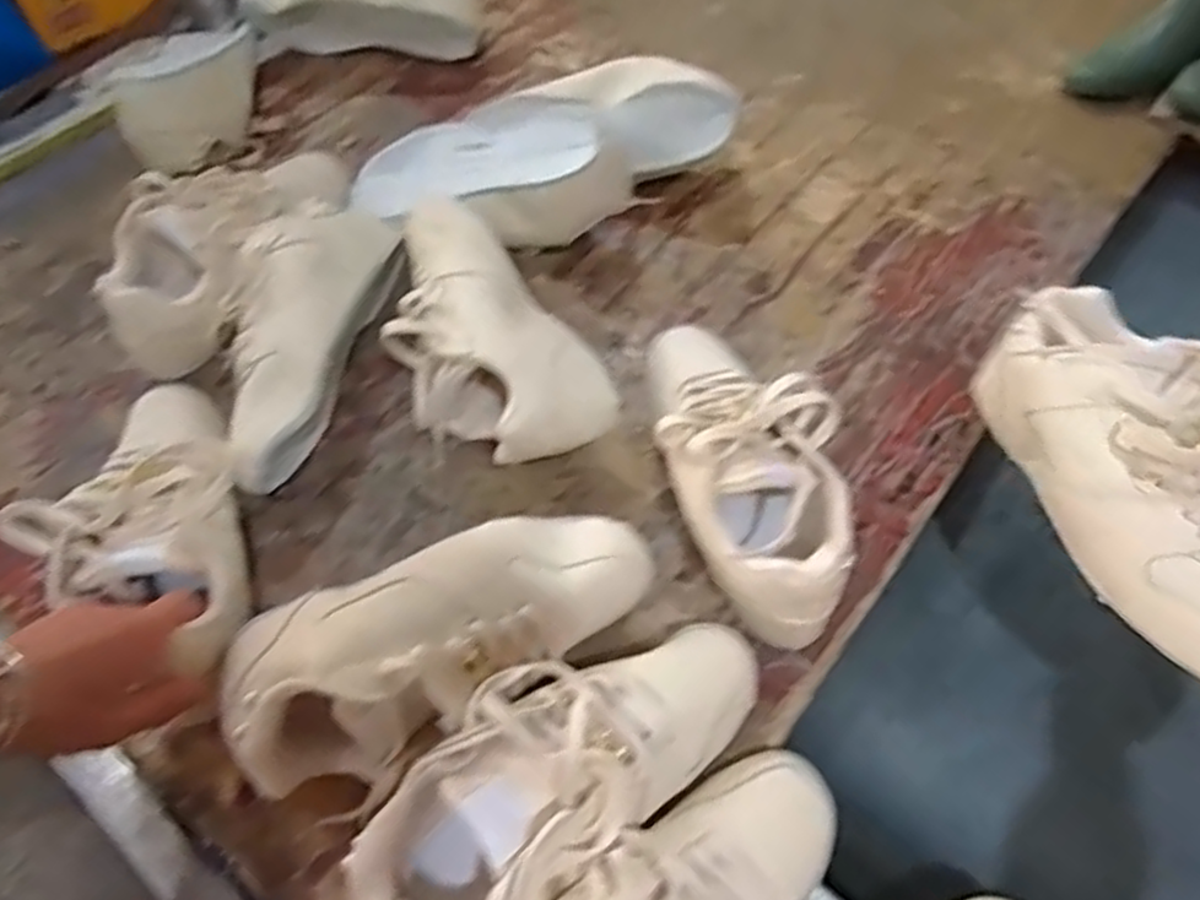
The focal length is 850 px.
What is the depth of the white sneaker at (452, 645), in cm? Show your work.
Edges: (257, 793), (622, 521)
Actual size across the view ≈ 25.1 cm
Size in pixels = √((622 - 257)² + (793 - 521)²) = 455 px
Depth = focal length × actual size / size in pixels = 850 × 25.1 / 455 = 46.9 cm
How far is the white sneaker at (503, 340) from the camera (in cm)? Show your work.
Edges: (409, 213), (598, 437)
Actual size across the view ≈ 20.7 cm
Size in pixels = √((598 - 409)² + (437 - 213)²) = 293 px
Depth = focal length × actual size / size in pixels = 850 × 20.7 / 293 = 60.1 cm
